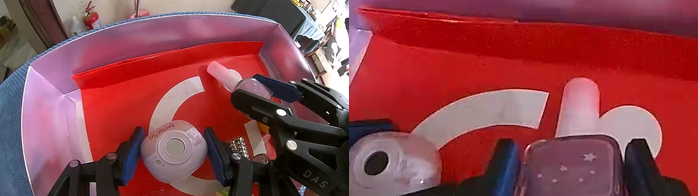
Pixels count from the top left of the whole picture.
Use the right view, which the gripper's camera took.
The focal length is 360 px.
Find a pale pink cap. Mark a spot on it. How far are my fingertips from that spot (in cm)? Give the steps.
Where the fingertips would meet: at (574, 157), depth ≈ 12.9 cm
Pale pink cap: at (579, 108), depth ≈ 13.9 cm
Forward = object depth - fingertip depth = 13.9 - 12.9 = 1.0 cm
Right of the fingertips ≈ 0.2 cm
Down from the fingertips ≈ -1.7 cm
Distance = sqrt(forward^2 + right^2 + down^2) = sqrt(1.0^2 + 0.2^2 + (-1.7)^2) = 2.0 cm
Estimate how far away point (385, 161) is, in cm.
13.6
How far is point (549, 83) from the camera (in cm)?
17.8
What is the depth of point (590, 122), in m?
0.14
